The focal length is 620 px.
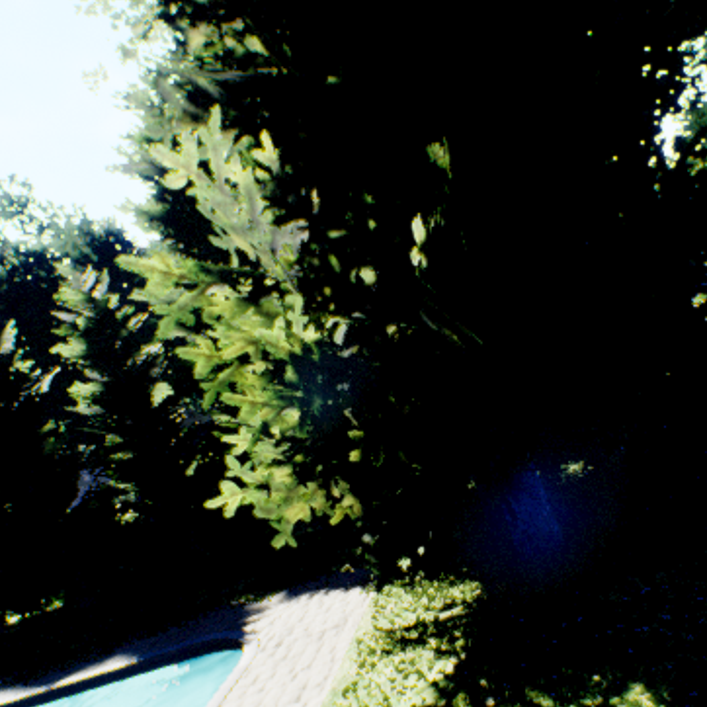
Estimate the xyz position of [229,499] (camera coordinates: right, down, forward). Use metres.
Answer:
(-2.13, 2.65, 10.96)

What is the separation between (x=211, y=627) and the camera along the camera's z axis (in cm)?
1598

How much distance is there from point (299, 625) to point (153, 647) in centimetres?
523

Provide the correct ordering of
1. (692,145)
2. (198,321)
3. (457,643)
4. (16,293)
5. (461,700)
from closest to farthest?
(461,700) → (692,145) → (457,643) → (198,321) → (16,293)

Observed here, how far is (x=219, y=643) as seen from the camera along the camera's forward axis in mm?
14900

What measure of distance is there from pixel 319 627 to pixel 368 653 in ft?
8.79

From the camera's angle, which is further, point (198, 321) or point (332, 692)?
point (198, 321)

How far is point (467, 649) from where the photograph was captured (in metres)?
9.23

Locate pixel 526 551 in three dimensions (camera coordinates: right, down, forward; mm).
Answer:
(3558, 4115, 12035)

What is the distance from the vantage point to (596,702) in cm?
675

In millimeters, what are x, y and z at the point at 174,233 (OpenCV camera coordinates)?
(-6047, -3866, 23333)

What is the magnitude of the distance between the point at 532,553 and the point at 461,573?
1.69m

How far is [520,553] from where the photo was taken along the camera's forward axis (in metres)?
12.2

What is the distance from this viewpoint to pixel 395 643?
10.6m

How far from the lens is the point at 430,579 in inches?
523

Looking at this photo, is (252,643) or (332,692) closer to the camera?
(332,692)

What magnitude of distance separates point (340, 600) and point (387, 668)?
4.54 meters

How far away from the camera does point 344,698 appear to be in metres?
9.26

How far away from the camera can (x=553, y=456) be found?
10201mm

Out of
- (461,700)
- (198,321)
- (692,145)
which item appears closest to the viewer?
(461,700)

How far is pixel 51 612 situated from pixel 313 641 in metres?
20.8

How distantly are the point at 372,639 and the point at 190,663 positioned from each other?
21.3ft

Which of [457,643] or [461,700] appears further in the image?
[457,643]
